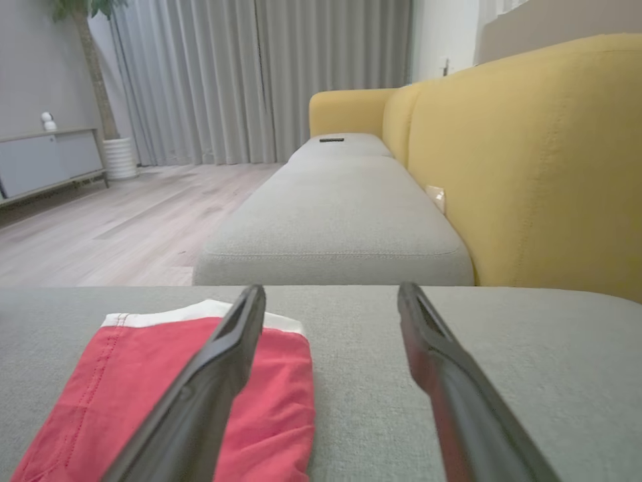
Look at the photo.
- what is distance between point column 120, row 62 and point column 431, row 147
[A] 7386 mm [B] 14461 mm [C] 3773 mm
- [C] 3773 mm
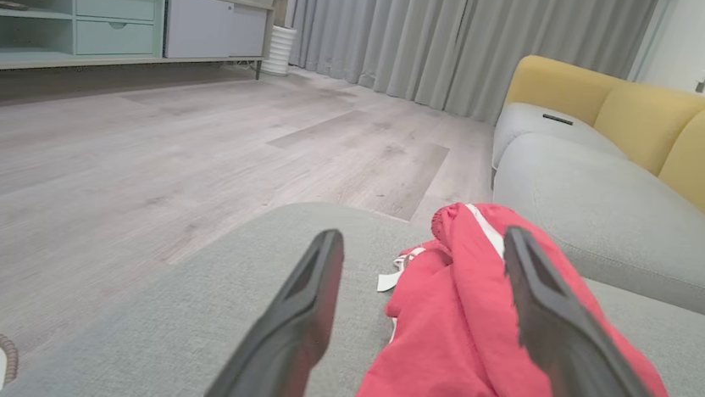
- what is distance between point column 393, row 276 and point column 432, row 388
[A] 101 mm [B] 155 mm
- [B] 155 mm
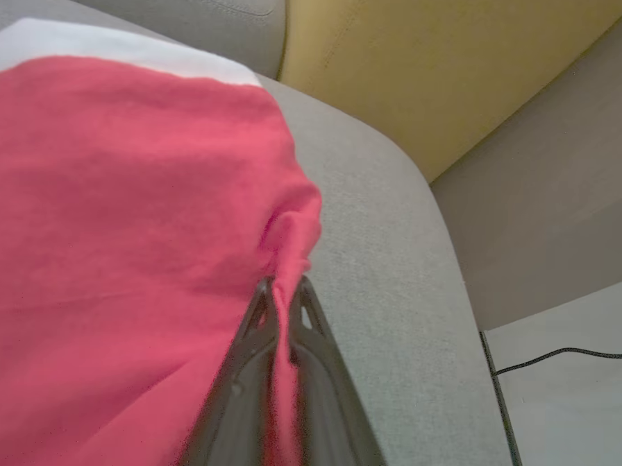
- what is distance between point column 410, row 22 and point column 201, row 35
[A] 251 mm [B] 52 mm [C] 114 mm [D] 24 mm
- [A] 251 mm
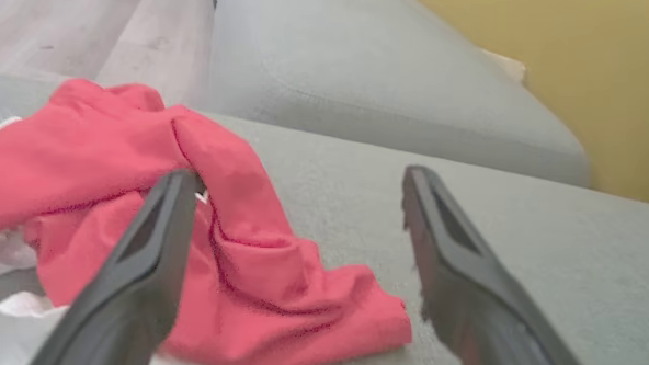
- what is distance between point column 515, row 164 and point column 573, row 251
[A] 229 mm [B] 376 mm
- [B] 376 mm
